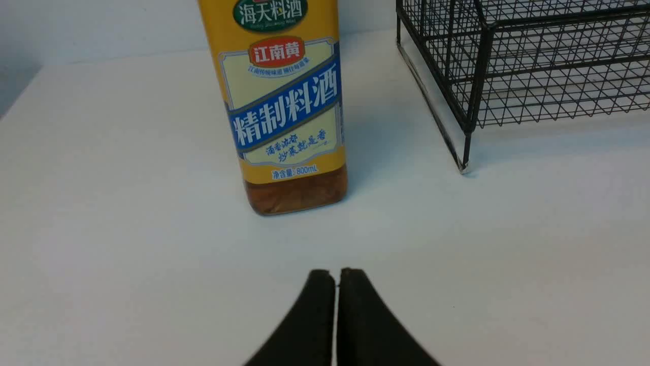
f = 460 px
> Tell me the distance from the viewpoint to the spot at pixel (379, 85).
47.0 cm.
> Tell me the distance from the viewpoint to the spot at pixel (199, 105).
46.2 cm.
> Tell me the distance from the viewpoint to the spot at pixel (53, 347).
26.5 cm.
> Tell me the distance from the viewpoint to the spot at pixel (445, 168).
36.5 cm.
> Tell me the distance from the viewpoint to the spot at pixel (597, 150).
37.1 cm.
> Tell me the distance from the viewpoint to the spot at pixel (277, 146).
29.1 cm.
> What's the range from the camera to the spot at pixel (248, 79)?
25.7 cm.
